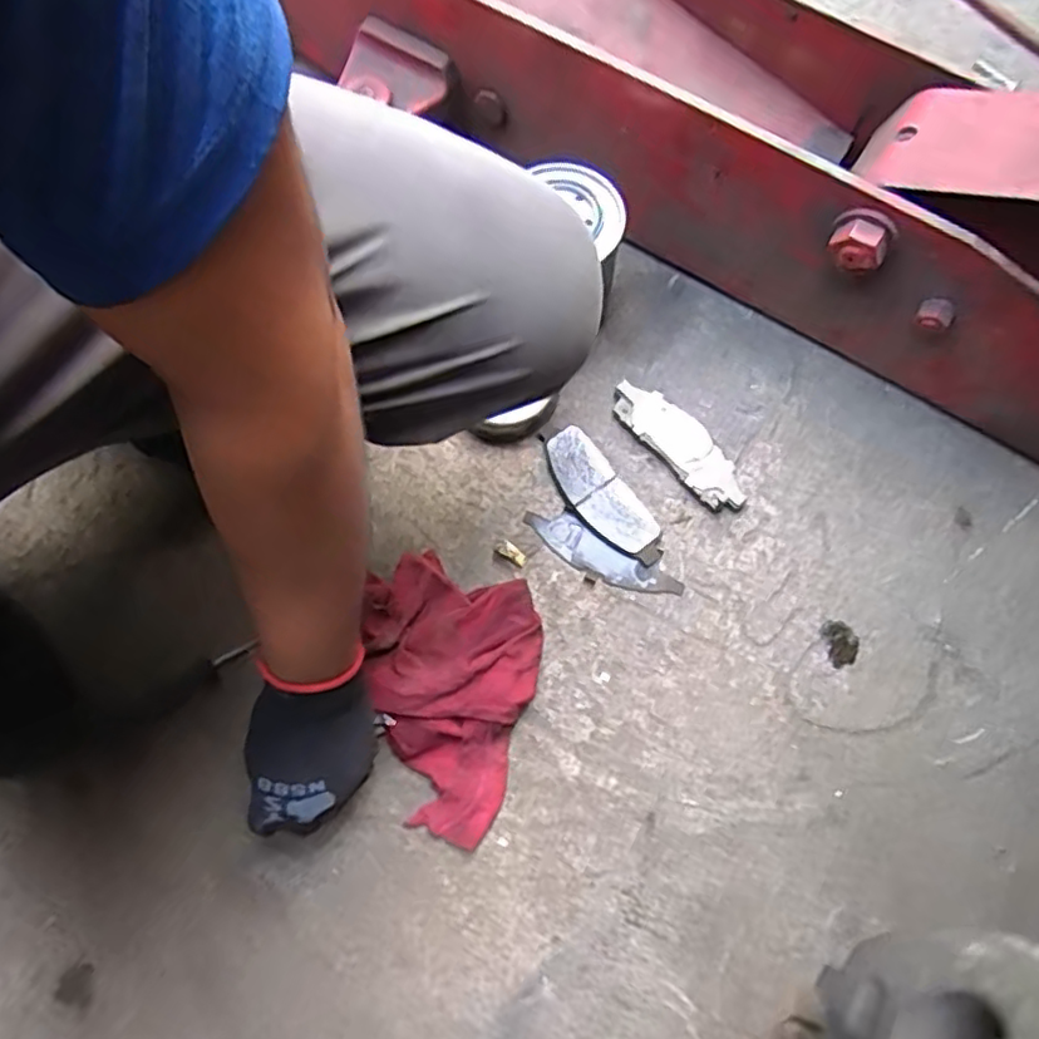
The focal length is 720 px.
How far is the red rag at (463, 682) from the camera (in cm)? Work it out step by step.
Endpoints: (433, 552), (433, 835)
Physical size ≈ 22.0 cm
Size in the image = 835 - 552 = 283 px
Distance from the camera = focal length × physical size / size in the image = 720 × 22.0 / 283 = 56.0 cm
